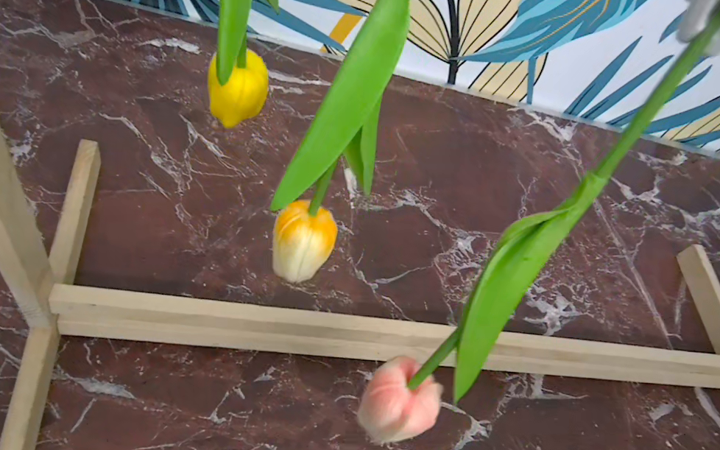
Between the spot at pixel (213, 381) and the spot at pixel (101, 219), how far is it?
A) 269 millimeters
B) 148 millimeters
B)
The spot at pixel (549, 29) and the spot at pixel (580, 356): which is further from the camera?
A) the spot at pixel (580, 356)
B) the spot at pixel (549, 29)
B)
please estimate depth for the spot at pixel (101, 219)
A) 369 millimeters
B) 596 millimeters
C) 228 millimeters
A)
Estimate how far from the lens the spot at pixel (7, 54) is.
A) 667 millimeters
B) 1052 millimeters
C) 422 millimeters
C)
